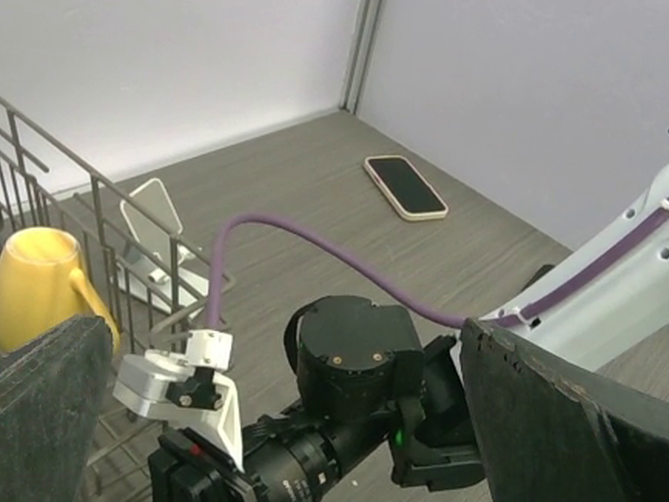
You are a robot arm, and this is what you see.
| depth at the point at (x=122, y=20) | 716 millimetres |
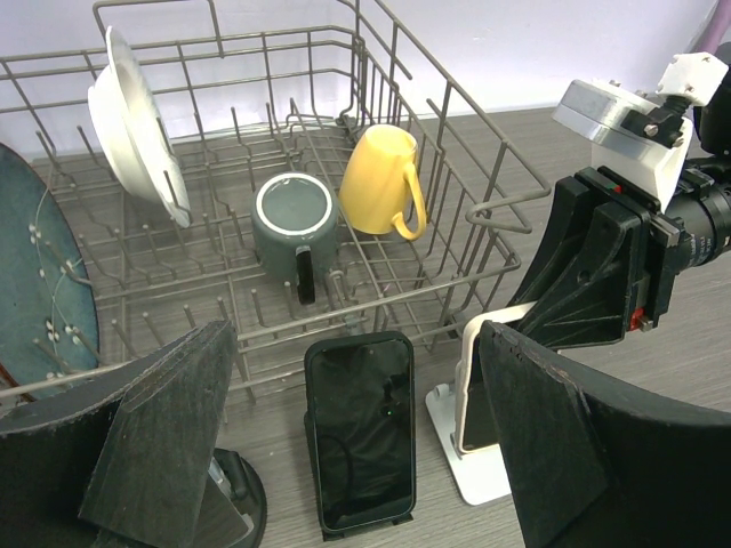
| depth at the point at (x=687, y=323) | 533 millimetres |
